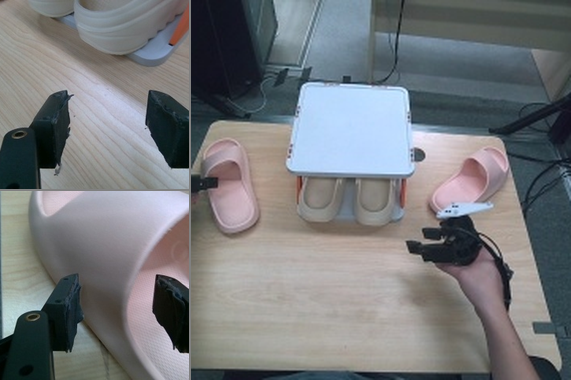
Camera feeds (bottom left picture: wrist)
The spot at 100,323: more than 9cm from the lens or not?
yes
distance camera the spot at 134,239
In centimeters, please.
Close to 10.0cm.
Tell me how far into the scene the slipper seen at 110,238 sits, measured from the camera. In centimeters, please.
Its depth is about 10.6cm.
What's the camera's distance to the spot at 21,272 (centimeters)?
Maybe 14.5cm.
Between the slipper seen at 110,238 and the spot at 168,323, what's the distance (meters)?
Looks like 0.060m.
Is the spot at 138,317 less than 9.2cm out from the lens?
no
